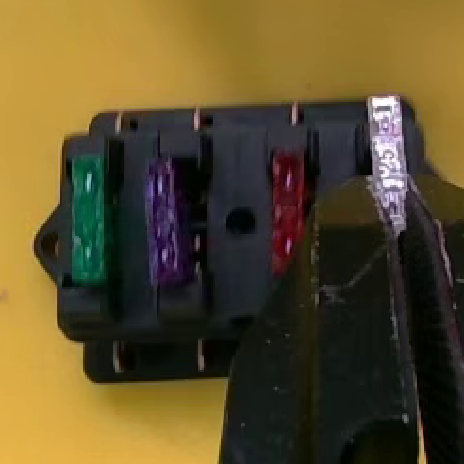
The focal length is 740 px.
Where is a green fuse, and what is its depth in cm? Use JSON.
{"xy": [89, 232], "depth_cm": 13.5}
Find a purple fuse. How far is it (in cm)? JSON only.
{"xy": [172, 251], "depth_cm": 13.4}
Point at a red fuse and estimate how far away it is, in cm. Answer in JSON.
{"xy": [291, 198], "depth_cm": 13.6}
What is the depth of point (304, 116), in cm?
14.8
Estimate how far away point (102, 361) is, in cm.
14.4
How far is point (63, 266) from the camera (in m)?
0.14
